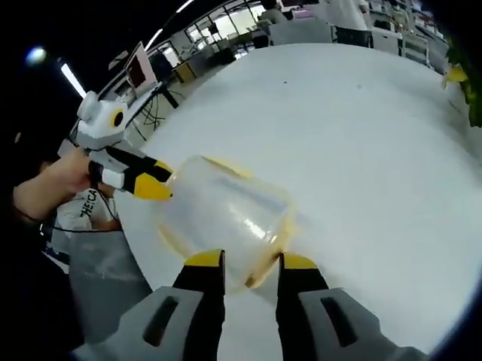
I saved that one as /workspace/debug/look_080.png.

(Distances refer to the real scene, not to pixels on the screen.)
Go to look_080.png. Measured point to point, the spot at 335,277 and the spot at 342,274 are 1 cm apart.
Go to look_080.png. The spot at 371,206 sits 16 cm from the camera.
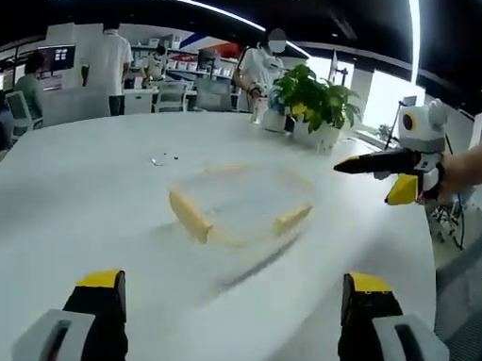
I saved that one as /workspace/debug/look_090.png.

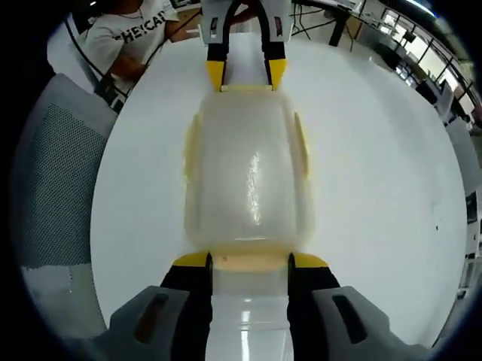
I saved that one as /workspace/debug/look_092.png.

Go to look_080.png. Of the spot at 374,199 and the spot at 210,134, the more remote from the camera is the spot at 210,134.
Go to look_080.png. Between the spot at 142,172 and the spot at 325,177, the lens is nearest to the spot at 142,172.
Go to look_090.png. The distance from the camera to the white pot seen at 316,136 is 75 cm.
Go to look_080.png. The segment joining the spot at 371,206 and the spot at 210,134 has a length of 36 cm.
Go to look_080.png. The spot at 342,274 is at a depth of 14 cm.
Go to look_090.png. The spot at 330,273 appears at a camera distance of 22 cm.
